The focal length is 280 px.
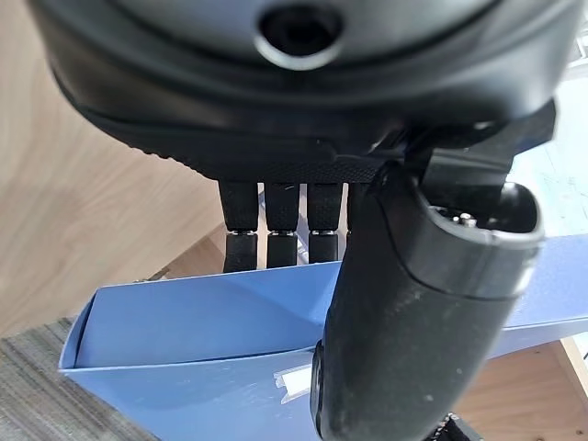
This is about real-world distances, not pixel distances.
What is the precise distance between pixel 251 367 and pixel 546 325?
125 millimetres

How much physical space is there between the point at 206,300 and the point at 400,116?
10.6 cm

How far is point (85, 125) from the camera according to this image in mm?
167

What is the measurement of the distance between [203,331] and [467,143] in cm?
11.4

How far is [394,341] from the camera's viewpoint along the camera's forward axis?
6.0 centimetres

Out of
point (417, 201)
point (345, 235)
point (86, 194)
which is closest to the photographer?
point (417, 201)

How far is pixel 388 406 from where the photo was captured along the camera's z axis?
6.9cm

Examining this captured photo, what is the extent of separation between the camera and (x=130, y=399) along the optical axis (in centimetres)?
13.4

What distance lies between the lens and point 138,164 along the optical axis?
0.23m

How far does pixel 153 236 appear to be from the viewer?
0.40 meters

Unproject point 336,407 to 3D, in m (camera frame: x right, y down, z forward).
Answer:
(0.008, 0.049, 0.078)

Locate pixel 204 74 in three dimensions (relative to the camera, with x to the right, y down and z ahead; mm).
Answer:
(-17, -26, 46)

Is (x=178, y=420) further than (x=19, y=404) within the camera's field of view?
No

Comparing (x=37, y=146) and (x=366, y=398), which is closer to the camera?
(x=366, y=398)

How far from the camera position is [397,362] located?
0.06 metres

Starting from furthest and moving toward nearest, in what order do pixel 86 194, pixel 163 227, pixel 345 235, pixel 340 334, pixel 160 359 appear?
pixel 163 227, pixel 86 194, pixel 345 235, pixel 160 359, pixel 340 334

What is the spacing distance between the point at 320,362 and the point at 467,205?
6.4 cm

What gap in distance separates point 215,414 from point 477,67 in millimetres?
199

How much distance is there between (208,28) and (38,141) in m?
0.18

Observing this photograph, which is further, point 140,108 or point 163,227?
point 163,227

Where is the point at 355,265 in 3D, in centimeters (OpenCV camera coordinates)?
(1.1, 0.8, 6.7)

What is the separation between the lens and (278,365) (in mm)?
120

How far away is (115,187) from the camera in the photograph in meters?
0.24
